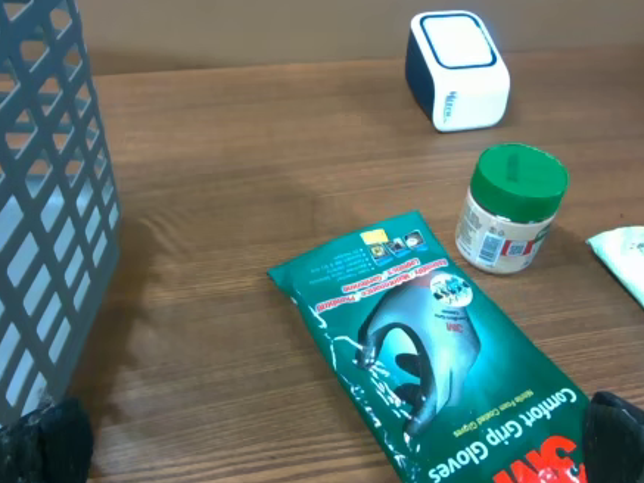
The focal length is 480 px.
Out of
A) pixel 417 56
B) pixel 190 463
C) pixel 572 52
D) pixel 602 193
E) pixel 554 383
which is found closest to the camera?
pixel 190 463

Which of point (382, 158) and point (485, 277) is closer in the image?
point (485, 277)

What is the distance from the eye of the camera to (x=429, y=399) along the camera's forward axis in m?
0.29

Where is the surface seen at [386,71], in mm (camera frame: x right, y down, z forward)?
(85, -222, 626)

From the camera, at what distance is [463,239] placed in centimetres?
38.3

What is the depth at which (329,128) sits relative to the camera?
0.53 meters

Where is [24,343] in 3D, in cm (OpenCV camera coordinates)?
(-14.0, 4.8, 22.8)

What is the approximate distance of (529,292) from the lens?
369mm

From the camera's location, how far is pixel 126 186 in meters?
0.45

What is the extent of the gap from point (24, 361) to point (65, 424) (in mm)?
178

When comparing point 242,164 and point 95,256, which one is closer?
point 95,256

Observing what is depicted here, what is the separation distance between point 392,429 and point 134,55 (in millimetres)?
551

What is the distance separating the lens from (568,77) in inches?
24.81

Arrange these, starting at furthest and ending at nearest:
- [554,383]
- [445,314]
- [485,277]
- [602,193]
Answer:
1. [602,193]
2. [485,277]
3. [445,314]
4. [554,383]

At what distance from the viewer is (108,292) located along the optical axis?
36.3cm

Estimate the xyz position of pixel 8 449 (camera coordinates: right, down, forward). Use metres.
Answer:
(-0.047, 0.031, 0.072)

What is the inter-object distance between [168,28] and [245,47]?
0.09 m

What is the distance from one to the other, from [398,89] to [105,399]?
473 millimetres

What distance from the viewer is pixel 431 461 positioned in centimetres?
26.1

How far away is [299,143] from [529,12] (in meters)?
0.40

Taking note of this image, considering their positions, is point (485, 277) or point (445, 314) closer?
point (445, 314)

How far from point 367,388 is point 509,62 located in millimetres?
550

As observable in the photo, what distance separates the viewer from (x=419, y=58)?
52.6cm
